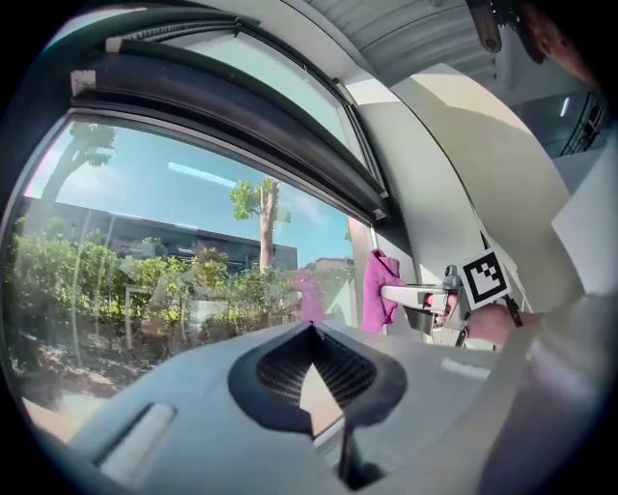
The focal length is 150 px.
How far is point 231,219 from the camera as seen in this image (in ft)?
0.790

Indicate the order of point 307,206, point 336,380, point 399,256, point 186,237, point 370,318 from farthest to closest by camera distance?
point 399,256, point 307,206, point 370,318, point 186,237, point 336,380

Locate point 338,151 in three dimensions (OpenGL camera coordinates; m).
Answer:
(0.064, 0.249, -0.324)

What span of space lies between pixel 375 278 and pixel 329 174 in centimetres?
25.9

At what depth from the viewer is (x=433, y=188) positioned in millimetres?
443

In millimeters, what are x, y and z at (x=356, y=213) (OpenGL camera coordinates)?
(155, 130, -495)

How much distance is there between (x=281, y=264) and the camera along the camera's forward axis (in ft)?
1.020

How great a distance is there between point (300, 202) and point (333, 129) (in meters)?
0.526

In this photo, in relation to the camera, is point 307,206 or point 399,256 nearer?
point 307,206

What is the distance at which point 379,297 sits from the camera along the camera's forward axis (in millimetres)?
242

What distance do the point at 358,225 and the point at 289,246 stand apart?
0.335 metres

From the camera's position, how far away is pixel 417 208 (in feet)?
1.578

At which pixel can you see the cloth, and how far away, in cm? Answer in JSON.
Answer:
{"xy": [379, 288], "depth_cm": 24.5}

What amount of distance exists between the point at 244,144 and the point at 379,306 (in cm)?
37.6

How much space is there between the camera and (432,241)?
436 millimetres

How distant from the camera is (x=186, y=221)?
0.186m

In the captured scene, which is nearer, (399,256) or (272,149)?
(272,149)

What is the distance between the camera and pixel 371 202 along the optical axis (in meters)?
0.445
